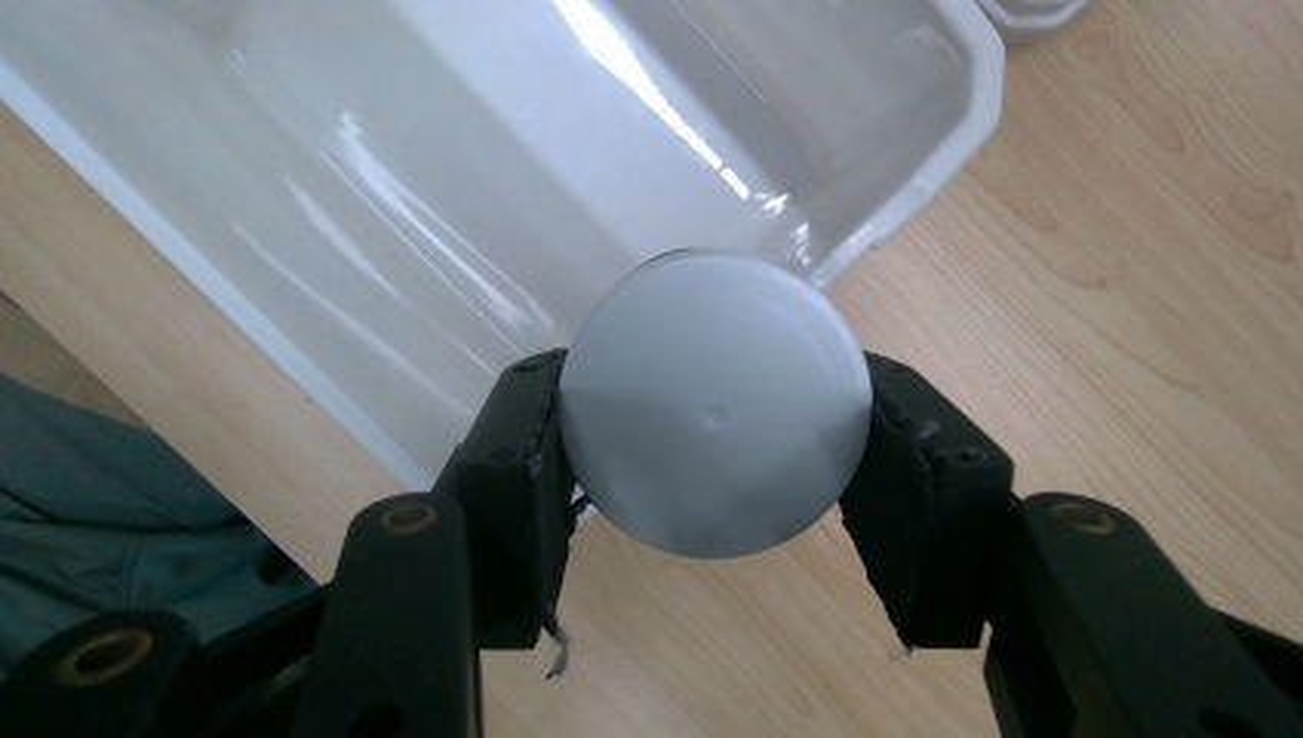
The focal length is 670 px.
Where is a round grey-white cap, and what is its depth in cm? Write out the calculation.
Pixel: (717, 404)
Endpoints: (560, 404), (871, 404)
Apparent size = 871 - 560 = 311 px
Actual size: about 4.1 cm
Depth = focal length * actual size / apparent size = 670 * 4.1 / 311 = 8.8 cm
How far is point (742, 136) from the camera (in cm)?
27.6
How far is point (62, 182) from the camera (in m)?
0.290
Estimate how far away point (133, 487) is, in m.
0.440
